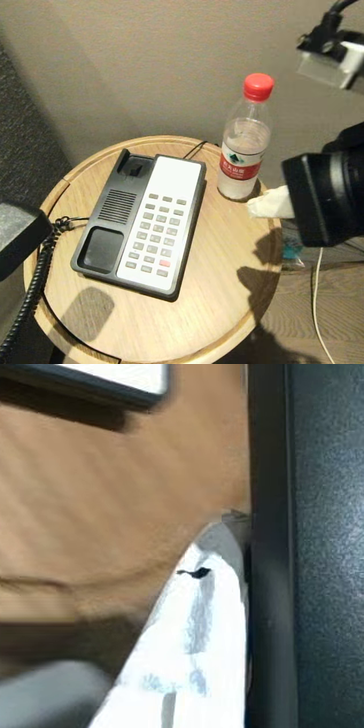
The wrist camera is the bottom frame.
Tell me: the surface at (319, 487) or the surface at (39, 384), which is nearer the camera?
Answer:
the surface at (319, 487)
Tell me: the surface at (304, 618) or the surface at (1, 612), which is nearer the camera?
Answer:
the surface at (304, 618)
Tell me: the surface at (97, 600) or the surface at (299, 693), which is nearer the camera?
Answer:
the surface at (299, 693)
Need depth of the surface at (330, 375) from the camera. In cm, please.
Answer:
roughly 9.2 cm
